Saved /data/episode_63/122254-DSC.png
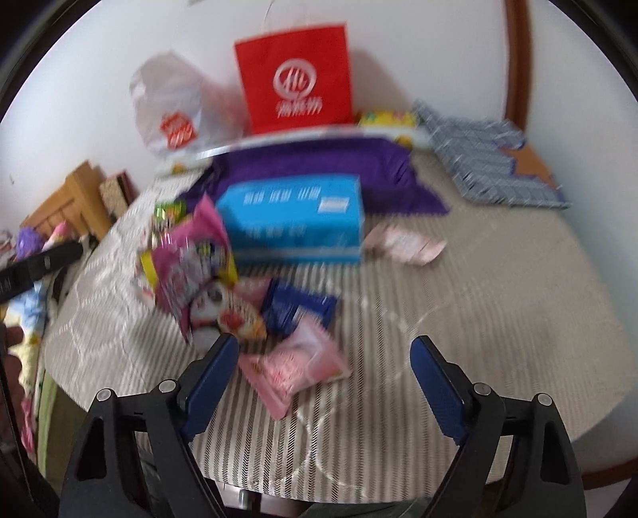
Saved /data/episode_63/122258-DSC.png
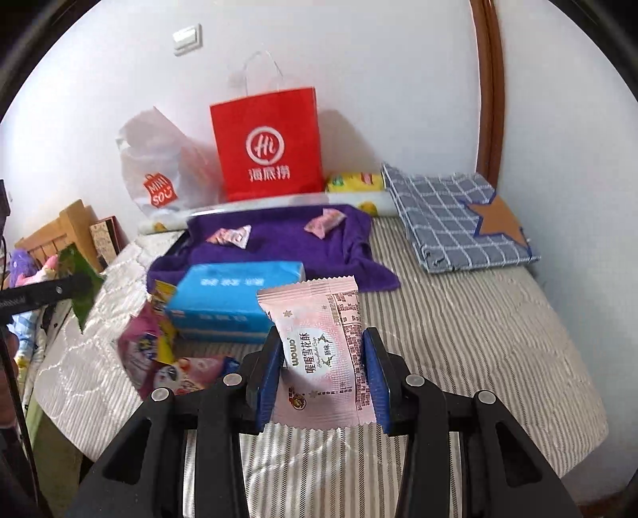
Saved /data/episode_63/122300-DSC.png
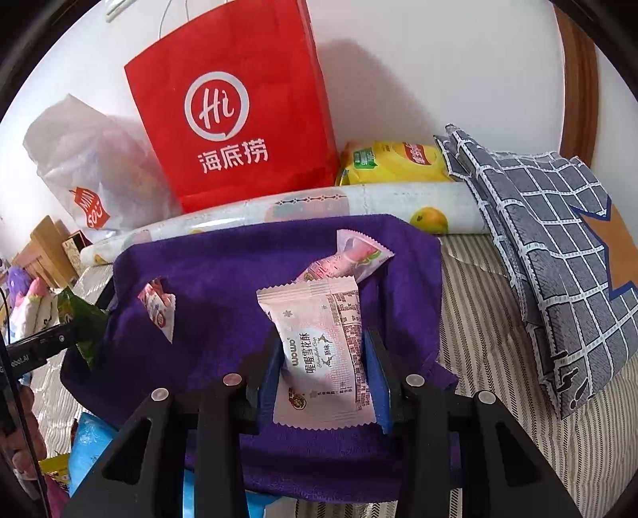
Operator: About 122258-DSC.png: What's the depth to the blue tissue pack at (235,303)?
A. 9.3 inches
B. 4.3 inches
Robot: A
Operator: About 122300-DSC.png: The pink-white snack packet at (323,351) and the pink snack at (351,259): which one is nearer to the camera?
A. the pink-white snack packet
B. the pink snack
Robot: A
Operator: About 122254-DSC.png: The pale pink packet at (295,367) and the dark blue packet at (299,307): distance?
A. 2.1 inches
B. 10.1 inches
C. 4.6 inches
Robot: A
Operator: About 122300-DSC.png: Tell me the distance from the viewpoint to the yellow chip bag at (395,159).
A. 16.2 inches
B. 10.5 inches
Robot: B
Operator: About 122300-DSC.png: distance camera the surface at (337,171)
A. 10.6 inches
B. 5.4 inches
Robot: A
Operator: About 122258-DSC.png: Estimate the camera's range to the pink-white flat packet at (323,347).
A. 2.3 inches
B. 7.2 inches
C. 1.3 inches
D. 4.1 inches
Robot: D
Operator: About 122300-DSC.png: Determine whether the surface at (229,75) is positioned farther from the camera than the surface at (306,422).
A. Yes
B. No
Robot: A
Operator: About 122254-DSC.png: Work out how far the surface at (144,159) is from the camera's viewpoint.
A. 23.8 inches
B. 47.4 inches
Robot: A
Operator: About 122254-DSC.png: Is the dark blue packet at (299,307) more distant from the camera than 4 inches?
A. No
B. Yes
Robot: B
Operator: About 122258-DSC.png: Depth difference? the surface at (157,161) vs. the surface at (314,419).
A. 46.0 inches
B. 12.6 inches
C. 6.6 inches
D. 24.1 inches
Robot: B
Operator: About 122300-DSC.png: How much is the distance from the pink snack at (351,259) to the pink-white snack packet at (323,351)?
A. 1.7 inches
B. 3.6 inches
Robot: B
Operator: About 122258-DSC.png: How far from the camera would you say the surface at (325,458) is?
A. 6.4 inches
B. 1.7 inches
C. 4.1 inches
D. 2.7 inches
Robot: A
